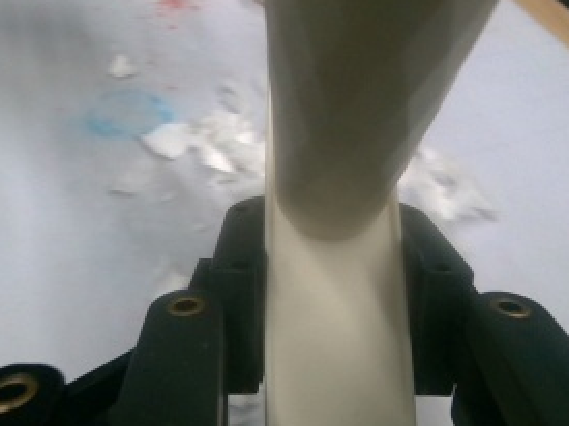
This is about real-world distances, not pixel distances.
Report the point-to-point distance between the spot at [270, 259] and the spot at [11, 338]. Approx. 16.4 cm
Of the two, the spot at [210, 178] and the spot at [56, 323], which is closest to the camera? The spot at [56, 323]
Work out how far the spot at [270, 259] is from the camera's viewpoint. Approx. 9.0 cm
